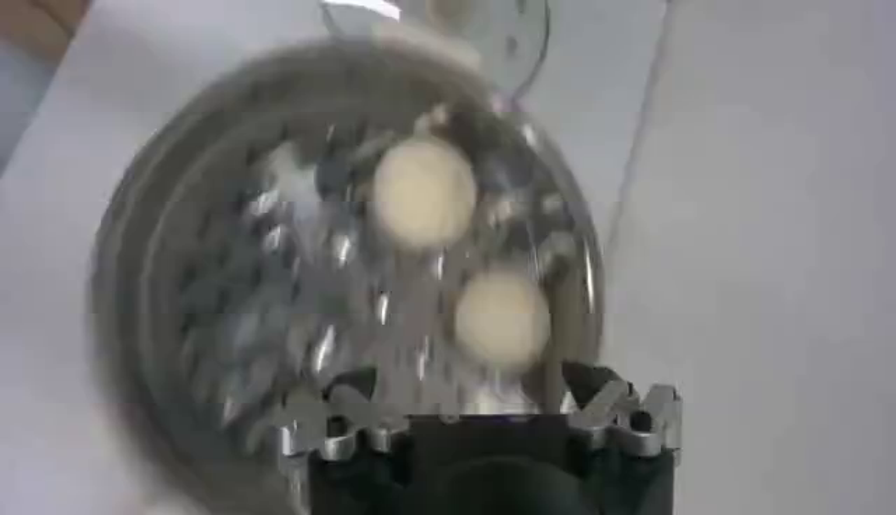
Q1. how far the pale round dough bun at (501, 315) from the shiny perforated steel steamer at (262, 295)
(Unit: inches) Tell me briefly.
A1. I'd say 6.4 inches.

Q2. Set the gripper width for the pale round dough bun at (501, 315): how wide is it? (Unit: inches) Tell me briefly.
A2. 2.7 inches, roughly.

